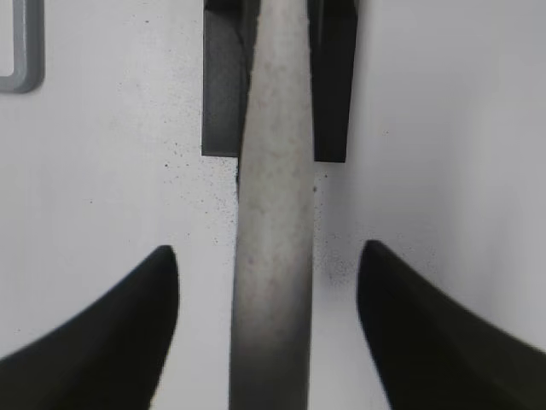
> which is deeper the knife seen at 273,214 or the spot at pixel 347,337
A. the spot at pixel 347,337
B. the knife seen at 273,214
A
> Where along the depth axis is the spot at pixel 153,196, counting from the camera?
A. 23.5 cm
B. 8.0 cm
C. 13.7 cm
A
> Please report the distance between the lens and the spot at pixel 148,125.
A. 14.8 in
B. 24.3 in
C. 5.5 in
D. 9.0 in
D
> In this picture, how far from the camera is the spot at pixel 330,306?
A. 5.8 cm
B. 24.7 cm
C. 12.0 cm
B
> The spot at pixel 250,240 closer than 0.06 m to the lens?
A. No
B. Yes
A
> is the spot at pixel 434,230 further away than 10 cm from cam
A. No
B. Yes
B
